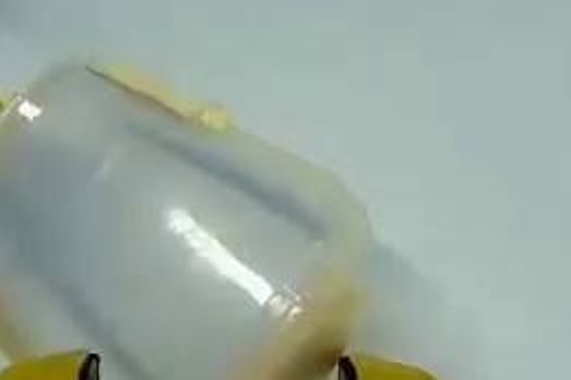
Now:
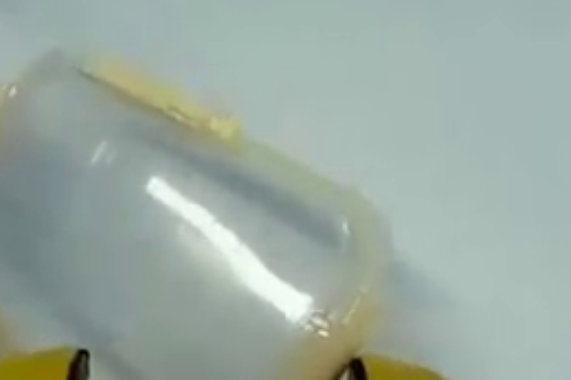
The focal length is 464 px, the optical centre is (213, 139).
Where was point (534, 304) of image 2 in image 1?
[524, 295]
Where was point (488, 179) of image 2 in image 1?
[476, 172]
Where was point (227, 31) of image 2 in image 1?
[230, 43]
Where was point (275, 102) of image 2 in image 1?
[272, 106]
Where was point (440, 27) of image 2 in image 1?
[431, 30]
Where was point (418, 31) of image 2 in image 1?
[409, 35]
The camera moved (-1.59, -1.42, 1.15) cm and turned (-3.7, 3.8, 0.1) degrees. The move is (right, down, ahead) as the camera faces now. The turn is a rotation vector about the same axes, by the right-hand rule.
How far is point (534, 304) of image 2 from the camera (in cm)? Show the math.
Same point in image 1: (524, 295)
Lens distortion: too large to triangulate
Estimated depth: about 14.2 cm
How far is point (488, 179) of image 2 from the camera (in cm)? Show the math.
Same point in image 1: (476, 172)
Lens distortion: too large to triangulate
Estimated depth: about 17.1 cm
